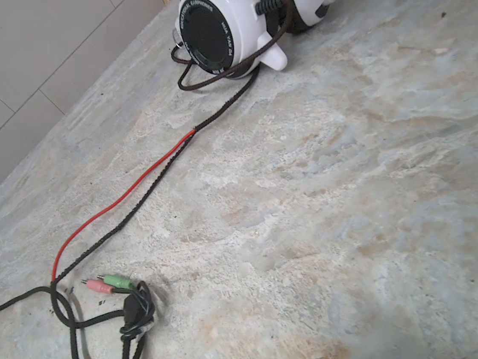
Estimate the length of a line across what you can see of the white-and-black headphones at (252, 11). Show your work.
True span ~ 13.8 cm
Endpoints: (179, 11), (326, 11)
Span in pixels = 326 - 179 = 147 px
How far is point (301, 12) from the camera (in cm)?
26.2
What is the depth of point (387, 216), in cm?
17.0
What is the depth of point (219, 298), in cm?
19.5
